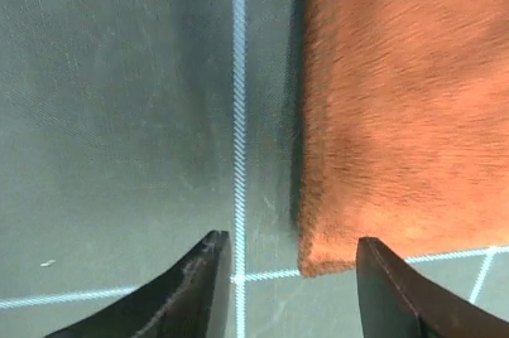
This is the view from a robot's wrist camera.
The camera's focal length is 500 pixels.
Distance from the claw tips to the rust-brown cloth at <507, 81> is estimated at 85 millimeters.
